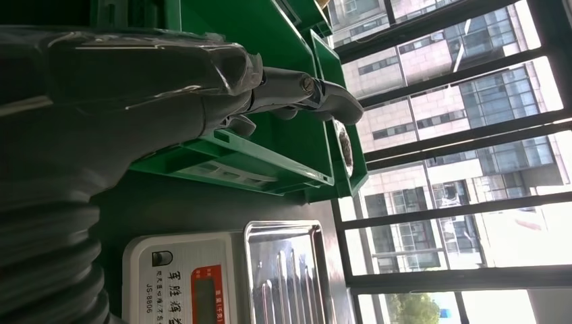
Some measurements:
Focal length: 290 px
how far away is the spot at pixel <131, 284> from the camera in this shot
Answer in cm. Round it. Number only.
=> 21
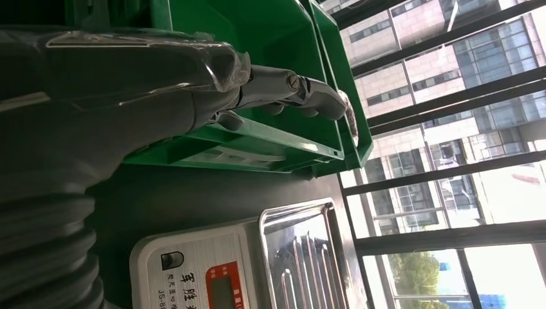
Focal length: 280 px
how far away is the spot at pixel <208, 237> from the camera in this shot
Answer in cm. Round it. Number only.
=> 21
